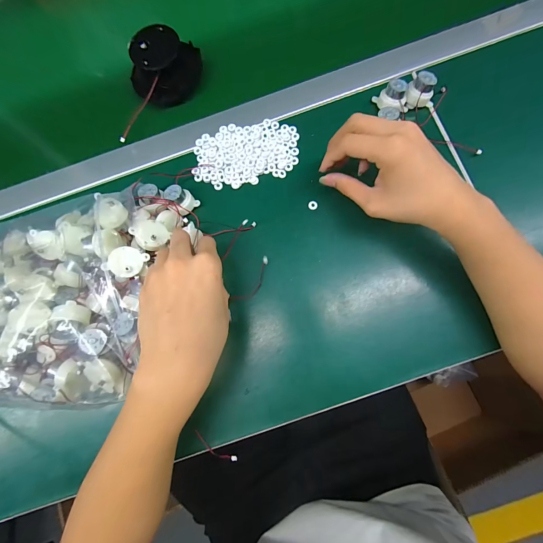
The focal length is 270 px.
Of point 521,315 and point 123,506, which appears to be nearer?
point 123,506

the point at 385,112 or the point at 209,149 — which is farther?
the point at 209,149

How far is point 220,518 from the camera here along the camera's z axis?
0.43 meters

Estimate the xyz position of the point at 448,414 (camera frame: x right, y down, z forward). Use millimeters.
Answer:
(657, 529, 1018)

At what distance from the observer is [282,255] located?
328 millimetres

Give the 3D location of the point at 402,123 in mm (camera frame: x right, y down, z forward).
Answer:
(113, -127, 235)

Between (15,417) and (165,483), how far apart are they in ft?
0.68

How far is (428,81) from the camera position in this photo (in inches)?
12.42

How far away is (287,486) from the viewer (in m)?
0.41

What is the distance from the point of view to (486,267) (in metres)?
0.26

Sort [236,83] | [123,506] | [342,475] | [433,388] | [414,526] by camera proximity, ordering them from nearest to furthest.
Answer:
[123,506], [414,526], [342,475], [236,83], [433,388]

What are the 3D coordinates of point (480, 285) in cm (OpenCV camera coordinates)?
(20.8, 1.4, 27.3)

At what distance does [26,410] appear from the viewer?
318mm

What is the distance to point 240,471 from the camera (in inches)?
16.65

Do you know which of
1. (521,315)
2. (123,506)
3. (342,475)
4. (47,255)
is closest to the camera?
(123,506)

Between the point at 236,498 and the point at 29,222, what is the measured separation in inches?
18.79

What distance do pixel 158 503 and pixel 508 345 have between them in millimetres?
371

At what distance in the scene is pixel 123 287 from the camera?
30.5 centimetres

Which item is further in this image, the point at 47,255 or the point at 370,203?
the point at 47,255

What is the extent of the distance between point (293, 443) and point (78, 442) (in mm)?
290

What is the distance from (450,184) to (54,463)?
509 millimetres

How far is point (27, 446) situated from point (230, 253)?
1.059 feet

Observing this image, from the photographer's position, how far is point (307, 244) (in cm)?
32.8
